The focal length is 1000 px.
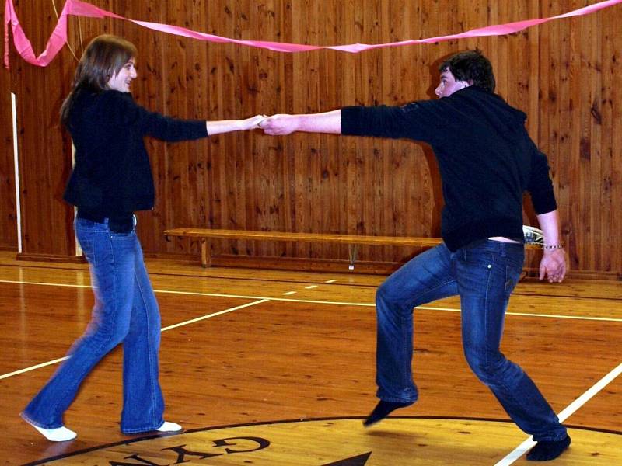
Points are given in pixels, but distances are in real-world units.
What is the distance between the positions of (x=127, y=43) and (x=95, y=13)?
3.18 meters

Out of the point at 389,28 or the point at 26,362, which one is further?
the point at 389,28

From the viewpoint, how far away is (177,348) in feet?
19.5

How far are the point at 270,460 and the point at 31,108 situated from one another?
7.42 metres

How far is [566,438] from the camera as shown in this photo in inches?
147

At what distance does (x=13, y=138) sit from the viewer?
10977mm

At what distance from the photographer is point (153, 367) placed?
13.3 ft

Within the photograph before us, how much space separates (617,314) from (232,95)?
4.50 metres

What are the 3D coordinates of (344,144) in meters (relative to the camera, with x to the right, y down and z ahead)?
(0.32, -0.83, 9.33)

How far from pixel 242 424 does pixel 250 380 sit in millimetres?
850

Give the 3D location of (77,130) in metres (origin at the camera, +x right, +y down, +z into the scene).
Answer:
(-0.90, -0.39, 3.83)

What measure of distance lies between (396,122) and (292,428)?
146 cm

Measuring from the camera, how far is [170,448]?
3.90 m

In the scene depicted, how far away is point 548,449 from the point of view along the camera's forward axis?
3680mm

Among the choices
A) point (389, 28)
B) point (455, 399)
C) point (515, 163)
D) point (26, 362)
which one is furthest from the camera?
point (389, 28)

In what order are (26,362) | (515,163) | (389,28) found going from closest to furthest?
(515,163)
(26,362)
(389,28)

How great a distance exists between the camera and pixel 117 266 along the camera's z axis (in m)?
3.83

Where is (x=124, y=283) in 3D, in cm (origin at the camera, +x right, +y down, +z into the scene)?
(-72, 19, 385)

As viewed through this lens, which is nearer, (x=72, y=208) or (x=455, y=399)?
(x=455, y=399)

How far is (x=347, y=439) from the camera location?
157 inches

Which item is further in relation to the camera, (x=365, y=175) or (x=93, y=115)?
(x=365, y=175)

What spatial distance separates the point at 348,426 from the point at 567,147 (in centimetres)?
495

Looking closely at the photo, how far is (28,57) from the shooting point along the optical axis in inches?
316
